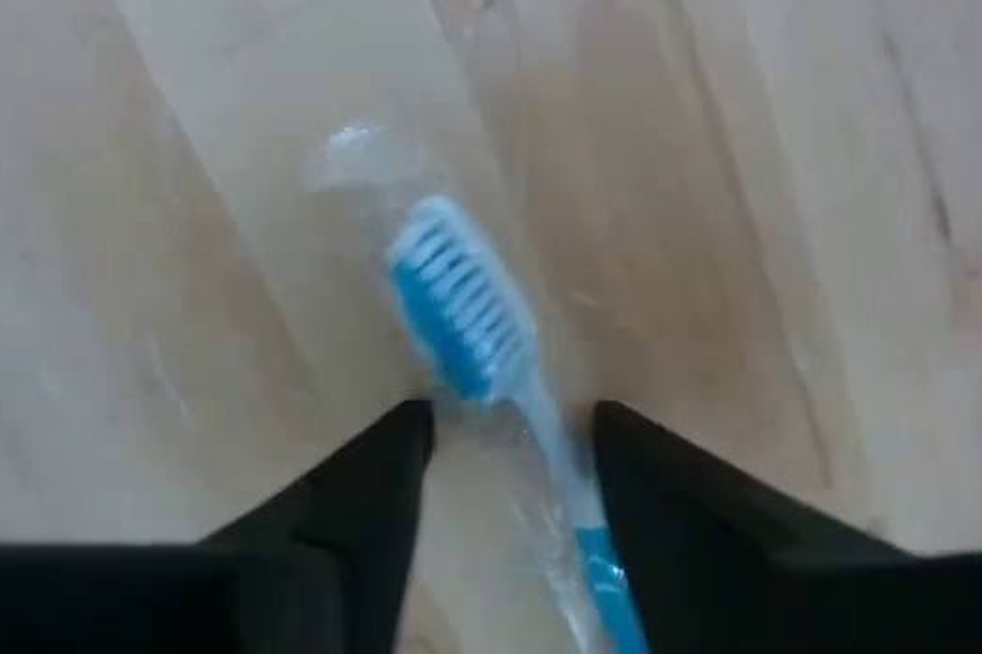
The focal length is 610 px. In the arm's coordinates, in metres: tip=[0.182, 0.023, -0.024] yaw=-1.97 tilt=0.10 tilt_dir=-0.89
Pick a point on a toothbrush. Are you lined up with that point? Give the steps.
Toothbrush: pixel (463, 306)
Where the gripper would land: (508, 423)
Offset right in the image ≈ -0.009 m
Offset up in the image ≈ 0.026 m
Image right, in the arm's axes = (cos(yaw), sin(yaw)) = (cos(-1.97), sin(-1.97)) = (-0.389, -0.921)
Image up, in the arm's axes = (-sin(yaw), cos(yaw)) = (0.921, -0.389)
Move = offset right × image right + offset up × image up = -0.009 × (-0.389, -0.921) + 0.026 × (0.921, -0.389) = (0.027, -0.002) m
New position = tip + move = (0.182, 0.023) + (0.027, -0.002) = (0.209, 0.021) m
Distance to move = √(0.027² + (-0.002)²) = 0.027 m
Lined up (within 0.02 m)? 0.027 ≥ 0.02, so no
